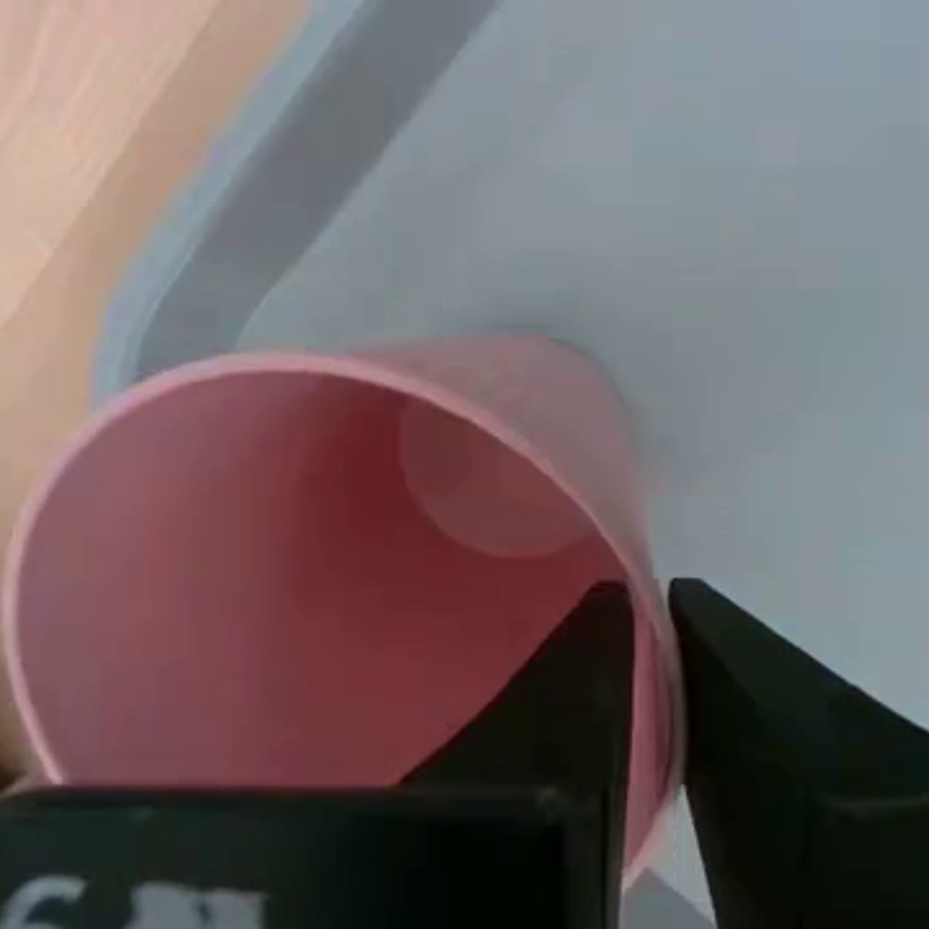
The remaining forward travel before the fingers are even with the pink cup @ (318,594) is 31 mm.
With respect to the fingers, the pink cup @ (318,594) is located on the left.
